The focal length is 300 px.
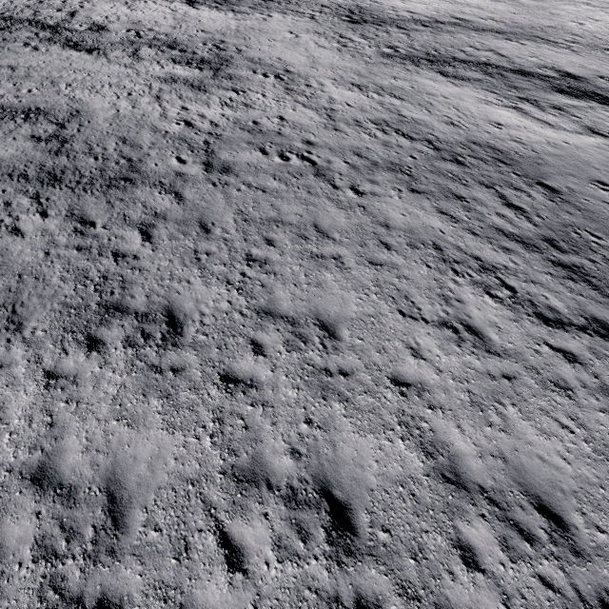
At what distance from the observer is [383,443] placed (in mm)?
6543

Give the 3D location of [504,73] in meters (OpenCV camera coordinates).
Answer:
(15.59, -17.96, 23.70)

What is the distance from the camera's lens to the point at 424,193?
1268cm

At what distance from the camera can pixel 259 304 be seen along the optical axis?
871 centimetres

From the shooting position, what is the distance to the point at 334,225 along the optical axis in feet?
36.5

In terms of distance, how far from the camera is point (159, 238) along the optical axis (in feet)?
33.6

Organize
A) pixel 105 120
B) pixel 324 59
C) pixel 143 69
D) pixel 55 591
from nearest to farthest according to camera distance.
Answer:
pixel 55 591 → pixel 105 120 → pixel 143 69 → pixel 324 59

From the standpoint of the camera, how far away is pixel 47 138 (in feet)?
46.3

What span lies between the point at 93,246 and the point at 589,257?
16.8 m

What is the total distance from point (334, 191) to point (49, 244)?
10.2 metres

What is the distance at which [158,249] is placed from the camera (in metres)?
9.91

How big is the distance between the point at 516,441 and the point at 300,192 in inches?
416

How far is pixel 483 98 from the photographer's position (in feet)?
65.8

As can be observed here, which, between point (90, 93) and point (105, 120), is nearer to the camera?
point (105, 120)

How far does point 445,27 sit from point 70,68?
36918mm

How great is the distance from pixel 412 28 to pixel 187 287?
40151 mm

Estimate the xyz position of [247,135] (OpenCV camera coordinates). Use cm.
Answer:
(-283, -845, 1523)

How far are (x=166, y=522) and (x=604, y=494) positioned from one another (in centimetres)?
858

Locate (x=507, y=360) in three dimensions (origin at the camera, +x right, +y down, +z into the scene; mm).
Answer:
(5309, 1455, 7957)

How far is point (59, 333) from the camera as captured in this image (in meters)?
7.85

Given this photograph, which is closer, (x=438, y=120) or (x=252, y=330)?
(x=252, y=330)

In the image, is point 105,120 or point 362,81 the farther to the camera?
point 362,81

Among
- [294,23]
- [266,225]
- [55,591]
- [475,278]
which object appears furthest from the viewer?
[294,23]
